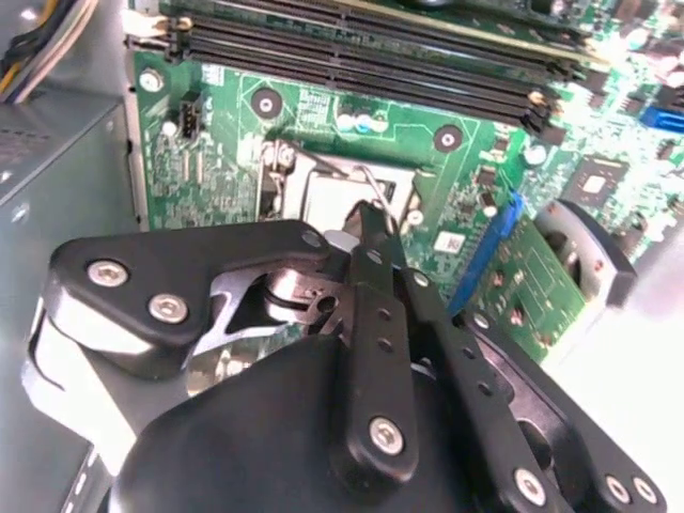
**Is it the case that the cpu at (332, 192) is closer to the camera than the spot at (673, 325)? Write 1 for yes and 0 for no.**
1

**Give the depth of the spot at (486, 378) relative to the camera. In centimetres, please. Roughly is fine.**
9

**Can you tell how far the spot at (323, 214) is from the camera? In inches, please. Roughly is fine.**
8

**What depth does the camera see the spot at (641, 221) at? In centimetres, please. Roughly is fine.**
19

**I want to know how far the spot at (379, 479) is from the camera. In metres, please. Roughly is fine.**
0.06

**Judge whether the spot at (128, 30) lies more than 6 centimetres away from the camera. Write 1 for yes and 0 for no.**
1

